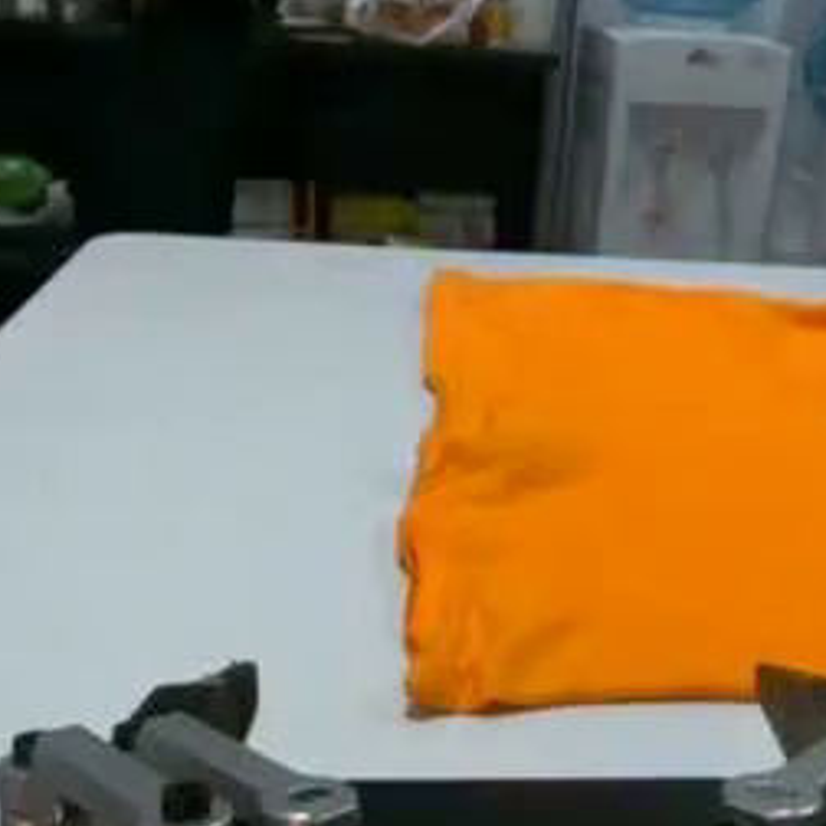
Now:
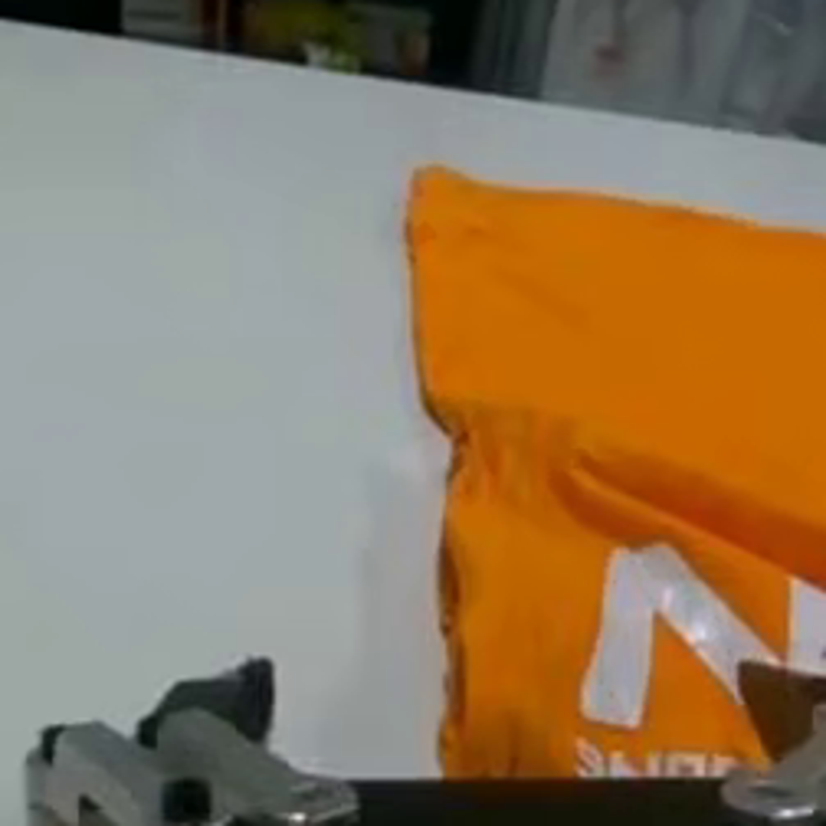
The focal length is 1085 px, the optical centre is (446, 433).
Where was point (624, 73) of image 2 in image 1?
[670, 232]
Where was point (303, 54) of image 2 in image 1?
[383, 241]
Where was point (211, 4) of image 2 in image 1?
[302, 211]
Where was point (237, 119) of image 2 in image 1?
[353, 289]
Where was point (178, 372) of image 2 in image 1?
[337, 447]
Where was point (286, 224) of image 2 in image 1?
[398, 355]
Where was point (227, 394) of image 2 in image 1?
[372, 458]
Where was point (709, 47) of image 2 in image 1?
[745, 202]
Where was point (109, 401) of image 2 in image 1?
[296, 465]
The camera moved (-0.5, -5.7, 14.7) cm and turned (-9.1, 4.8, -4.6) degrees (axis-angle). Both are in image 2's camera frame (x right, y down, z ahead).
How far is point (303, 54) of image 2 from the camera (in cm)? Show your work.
Same point in image 1: (383, 241)
Lens distortion: small
Without the rotation = (383, 241) rotated by (9.1, -4.8, 4.6) degrees = (310, 46)
Disparity in y = 46 − 54 = -8 px, too small to triangulate
Depth ≈ 172.0 cm
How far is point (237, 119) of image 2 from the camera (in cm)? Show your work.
Same point in image 1: (353, 289)
Lens distortion: small
Without the rotation = (353, 289) rotated by (9.1, -4.8, 4.6) degrees = (275, 95)
Disparity in x = 275 − 237 = 38 px
Pixels from centre = 275 − 446 = -171 px
Depth = (focal length × move right − pixels from centre × move ahead) / disparity = (1085 × (-0.5) − (-171) × 14.7) / 38 = (-542.5 − (-2513.7)) / 38 = 1971.2 / 38 = 51.9 cm
